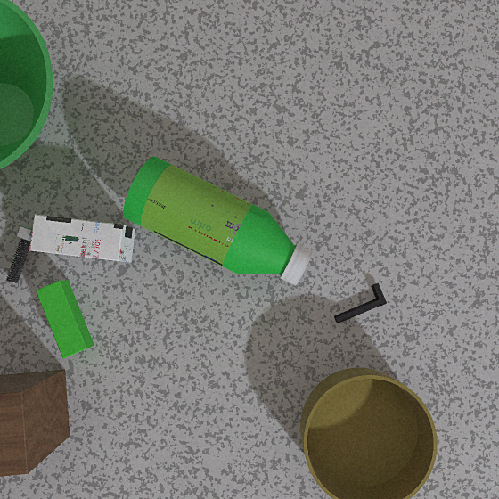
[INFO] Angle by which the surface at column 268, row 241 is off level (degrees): 30°
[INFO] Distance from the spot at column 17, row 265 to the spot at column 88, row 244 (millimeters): 75 millimeters
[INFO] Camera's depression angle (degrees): 87°
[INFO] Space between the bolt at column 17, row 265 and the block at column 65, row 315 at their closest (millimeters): 20 millimeters
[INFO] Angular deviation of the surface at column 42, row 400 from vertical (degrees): 0°
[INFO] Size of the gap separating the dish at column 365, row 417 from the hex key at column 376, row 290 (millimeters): 37 millimeters
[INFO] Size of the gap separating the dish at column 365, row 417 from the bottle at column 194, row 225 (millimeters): 78 millimeters
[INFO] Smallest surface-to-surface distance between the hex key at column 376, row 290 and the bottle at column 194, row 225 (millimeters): 45 millimeters
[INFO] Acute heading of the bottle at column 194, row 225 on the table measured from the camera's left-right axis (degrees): 26°
